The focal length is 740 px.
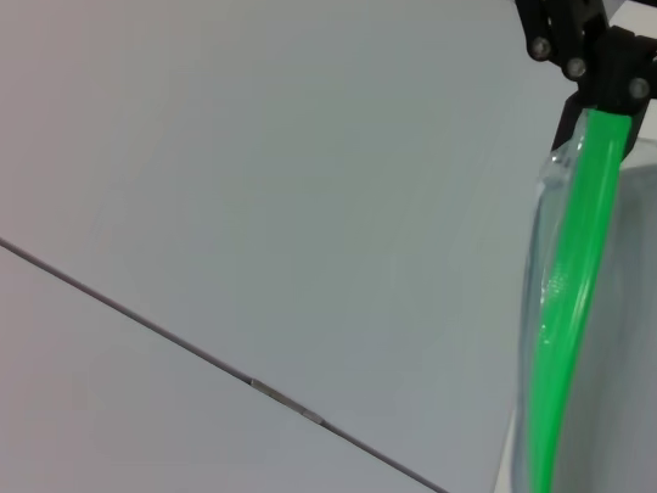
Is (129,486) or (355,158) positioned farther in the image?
(355,158)

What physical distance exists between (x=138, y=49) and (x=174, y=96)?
0.032 m

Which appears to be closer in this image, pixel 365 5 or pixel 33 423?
pixel 33 423

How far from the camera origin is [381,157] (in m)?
0.450

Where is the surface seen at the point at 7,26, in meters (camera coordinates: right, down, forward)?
(-0.165, -0.114, 0.386)

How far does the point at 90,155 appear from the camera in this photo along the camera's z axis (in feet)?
1.276

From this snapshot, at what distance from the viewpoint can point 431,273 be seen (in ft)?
1.468

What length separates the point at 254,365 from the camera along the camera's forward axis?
400mm

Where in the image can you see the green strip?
[570,296]

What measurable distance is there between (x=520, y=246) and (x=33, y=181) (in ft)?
0.948

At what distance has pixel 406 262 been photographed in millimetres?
443

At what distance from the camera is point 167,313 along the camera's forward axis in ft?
1.275

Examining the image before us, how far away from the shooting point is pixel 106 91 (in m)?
0.398

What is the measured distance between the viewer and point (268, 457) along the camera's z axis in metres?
0.394

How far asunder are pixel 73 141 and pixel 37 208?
0.040 meters

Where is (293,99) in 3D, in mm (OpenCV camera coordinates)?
(-20, -87, 436)
